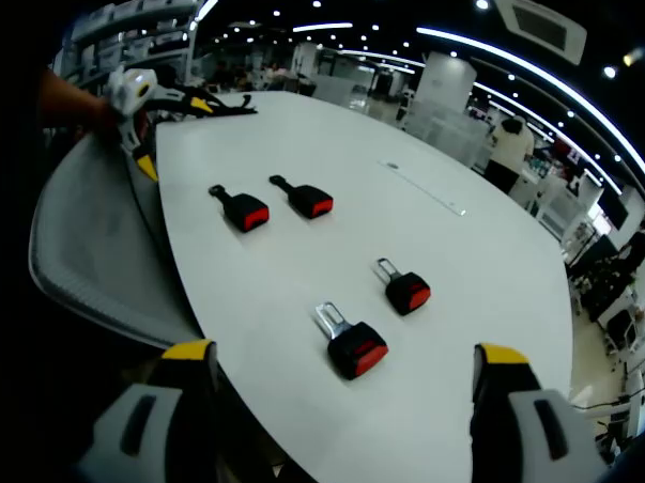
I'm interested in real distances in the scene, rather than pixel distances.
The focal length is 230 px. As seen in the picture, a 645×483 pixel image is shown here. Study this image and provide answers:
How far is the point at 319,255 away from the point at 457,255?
0.27 m

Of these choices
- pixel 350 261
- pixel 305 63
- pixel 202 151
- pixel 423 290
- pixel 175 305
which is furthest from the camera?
pixel 305 63

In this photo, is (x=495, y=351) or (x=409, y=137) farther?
(x=409, y=137)

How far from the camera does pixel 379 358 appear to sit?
0.668 feet

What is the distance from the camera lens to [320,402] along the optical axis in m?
0.18

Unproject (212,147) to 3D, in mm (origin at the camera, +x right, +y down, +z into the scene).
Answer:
(-317, -268, 554)

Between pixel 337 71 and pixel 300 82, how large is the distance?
1280 mm

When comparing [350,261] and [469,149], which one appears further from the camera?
[469,149]

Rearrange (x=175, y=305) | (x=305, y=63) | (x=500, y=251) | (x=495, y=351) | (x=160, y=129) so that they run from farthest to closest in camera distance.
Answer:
(x=305, y=63) → (x=160, y=129) → (x=500, y=251) → (x=175, y=305) → (x=495, y=351)

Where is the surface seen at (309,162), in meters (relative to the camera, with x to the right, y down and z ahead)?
(-0.034, -0.198, 0.548)

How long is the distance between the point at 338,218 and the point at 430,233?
188mm

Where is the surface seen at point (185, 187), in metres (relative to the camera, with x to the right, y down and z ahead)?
(-0.281, -0.112, 0.395)

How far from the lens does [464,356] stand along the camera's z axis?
22.7 cm

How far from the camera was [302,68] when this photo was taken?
4.43 metres

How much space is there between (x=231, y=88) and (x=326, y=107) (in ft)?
13.59

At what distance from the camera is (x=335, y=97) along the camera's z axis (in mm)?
1756

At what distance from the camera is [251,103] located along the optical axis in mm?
1122

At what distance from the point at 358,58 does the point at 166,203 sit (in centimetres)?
640.4

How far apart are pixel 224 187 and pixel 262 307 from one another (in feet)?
0.88

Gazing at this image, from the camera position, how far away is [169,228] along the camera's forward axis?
0.31 meters

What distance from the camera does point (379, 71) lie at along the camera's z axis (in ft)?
14.97

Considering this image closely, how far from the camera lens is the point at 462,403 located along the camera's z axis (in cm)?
17.8

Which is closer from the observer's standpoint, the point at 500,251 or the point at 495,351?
the point at 495,351
